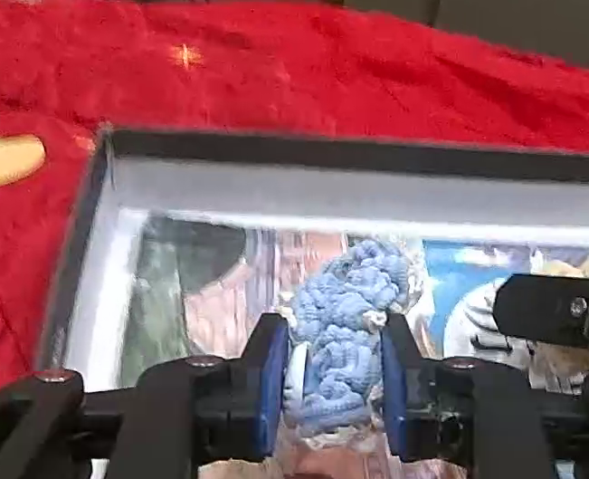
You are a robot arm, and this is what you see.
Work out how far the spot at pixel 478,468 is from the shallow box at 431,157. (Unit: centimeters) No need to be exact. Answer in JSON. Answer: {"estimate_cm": 20}
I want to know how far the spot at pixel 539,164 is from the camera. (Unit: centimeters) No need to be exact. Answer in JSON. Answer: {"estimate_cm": 27}
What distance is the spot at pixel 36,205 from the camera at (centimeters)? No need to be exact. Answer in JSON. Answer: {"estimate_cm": 27}
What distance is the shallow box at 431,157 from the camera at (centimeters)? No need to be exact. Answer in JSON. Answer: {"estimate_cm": 26}
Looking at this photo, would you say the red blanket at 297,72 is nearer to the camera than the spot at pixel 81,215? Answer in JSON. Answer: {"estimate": false}
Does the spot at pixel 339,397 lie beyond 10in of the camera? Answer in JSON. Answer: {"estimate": false}
